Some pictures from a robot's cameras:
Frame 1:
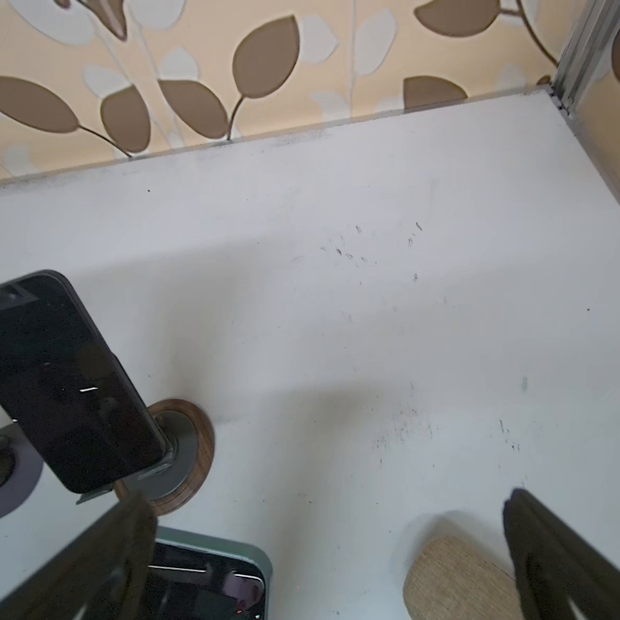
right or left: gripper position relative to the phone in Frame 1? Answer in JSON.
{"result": "right"}
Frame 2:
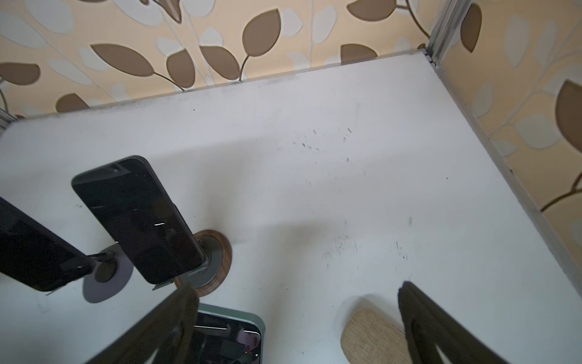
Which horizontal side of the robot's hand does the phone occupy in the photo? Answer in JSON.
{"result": "left"}
